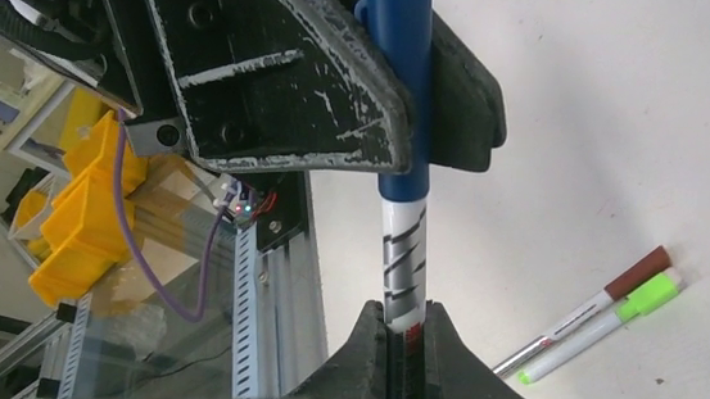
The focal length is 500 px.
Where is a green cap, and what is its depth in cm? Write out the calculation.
Position in the image: (660, 289)
Endpoints: (619, 315), (680, 276)
Size in pixels = sqrt((680 - 619)^2 + (315 - 276)^2) = 72 px
Real size: about 4.1 cm
Depth = focal length * real size / size in pixels = 500 * 4.1 / 72 = 28.5 cm
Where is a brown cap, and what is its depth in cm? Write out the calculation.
Position in the image: (655, 263)
Endpoints: (611, 296), (667, 254)
Size in pixels = sqrt((667 - 611)^2 + (296 - 254)^2) = 70 px
Real size: about 4.0 cm
Depth = focal length * real size / size in pixels = 500 * 4.0 / 70 = 28.6 cm
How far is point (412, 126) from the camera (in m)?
0.087
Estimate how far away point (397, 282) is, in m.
0.114
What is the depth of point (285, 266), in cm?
51.2
